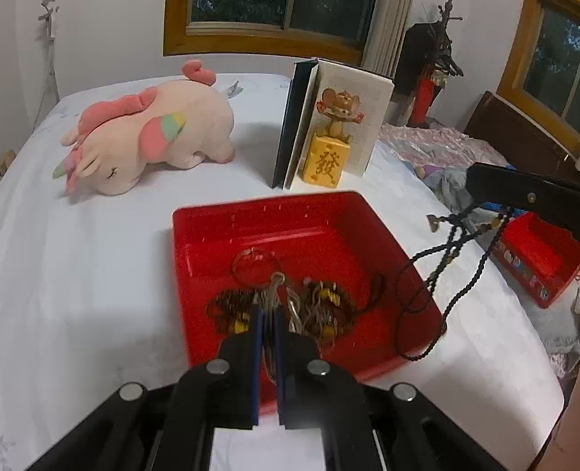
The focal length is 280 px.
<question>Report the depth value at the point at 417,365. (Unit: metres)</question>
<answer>0.280 m</answer>
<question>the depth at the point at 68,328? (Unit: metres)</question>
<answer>0.231 m</answer>
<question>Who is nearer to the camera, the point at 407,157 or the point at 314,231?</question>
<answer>the point at 314,231</answer>
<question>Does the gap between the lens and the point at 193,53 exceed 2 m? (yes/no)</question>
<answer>no</answer>
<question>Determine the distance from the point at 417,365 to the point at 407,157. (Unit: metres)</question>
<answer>1.458 m</answer>
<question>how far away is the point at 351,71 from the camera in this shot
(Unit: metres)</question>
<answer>0.424 m</answer>
